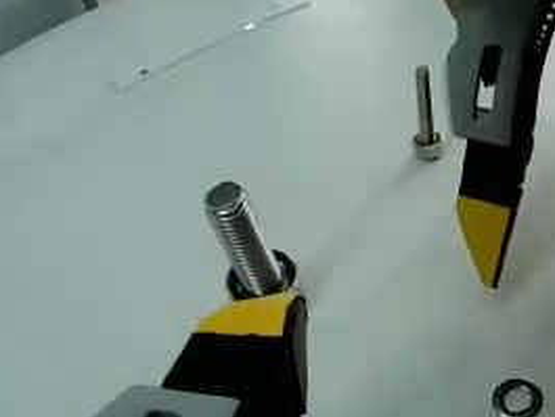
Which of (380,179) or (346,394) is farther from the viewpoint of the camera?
(380,179)

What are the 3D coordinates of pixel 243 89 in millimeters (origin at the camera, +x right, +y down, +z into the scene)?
(-34, -106, 403)

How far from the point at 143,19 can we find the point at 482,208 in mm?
718

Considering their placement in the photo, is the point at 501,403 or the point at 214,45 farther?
the point at 214,45

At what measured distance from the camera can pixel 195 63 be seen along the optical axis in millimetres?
484

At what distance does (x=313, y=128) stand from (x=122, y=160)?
16.4cm

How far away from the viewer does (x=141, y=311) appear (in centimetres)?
23.4

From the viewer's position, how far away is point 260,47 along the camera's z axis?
0.48 metres

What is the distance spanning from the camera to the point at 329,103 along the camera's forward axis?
0.35 meters

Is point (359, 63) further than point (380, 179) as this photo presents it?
Yes

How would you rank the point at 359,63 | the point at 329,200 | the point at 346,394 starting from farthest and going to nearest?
the point at 359,63, the point at 329,200, the point at 346,394

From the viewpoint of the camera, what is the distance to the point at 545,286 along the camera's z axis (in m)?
0.17

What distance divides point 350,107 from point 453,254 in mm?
166

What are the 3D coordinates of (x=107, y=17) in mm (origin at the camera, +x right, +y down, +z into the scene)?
(-378, -344, 814)

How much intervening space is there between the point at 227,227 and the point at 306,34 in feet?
1.21

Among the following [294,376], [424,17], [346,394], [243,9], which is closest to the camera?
[294,376]

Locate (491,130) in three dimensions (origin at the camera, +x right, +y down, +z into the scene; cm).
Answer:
(7.1, -2.5, 13.4)

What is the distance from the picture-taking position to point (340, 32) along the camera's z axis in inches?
18.47

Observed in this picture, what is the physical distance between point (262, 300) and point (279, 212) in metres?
0.15

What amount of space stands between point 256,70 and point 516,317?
1.127 feet

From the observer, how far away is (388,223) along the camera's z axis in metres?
0.24

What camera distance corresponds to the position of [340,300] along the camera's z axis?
0.21 meters

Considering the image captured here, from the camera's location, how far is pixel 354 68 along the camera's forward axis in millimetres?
389
